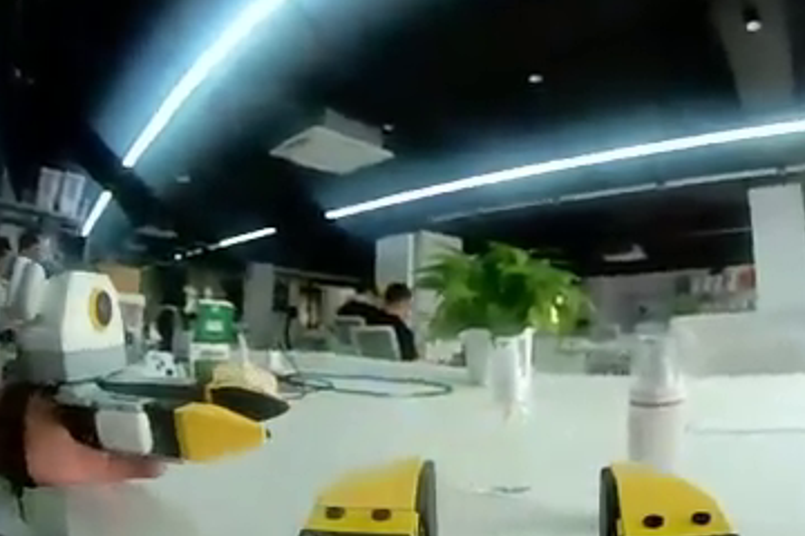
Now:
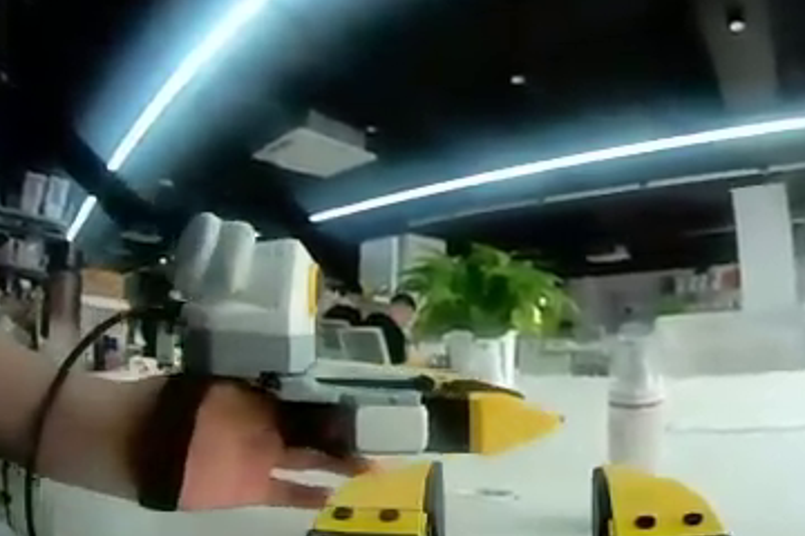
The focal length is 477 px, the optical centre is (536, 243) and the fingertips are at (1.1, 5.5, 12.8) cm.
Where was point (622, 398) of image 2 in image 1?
[643, 397]
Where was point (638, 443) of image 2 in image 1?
[656, 442]
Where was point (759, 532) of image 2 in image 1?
[768, 532]
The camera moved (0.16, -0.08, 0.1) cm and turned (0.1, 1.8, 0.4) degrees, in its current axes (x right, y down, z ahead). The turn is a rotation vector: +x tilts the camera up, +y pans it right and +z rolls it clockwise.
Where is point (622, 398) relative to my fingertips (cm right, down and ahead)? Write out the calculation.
Match in image 1: (643, 397)
Lens distortion: small
Without the rotation = (643, 397) rotated by (-0.1, -1.8, -0.4) degrees = (628, 396)
Disparity in x = 628 - 622 = 6 px, too small to triangulate
Depth by eye ~ 27.3 cm
Right of the camera ~ 5.2 cm
Down from the camera ~ 9.3 cm
Offset = (right, down, depth) - fingertips = (5.2, 9.3, 27.3) - (1.1, 5.5, 12.8) = (4.1, 3.8, 14.5) cm
Between the fingers? no
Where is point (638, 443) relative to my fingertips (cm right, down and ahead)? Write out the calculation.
Match in image 1: (656, 442)
Lens distortion: too large to triangulate
Depth by eye ~ 26.2 cm
Right of the camera ~ 6.1 cm
Down from the camera ~ 11.9 cm
Offset = (right, down, depth) - fingertips = (6.1, 11.9, 26.2) - (1.1, 5.5, 12.8) = (5.0, 6.4, 13.4) cm
Between the fingers? no
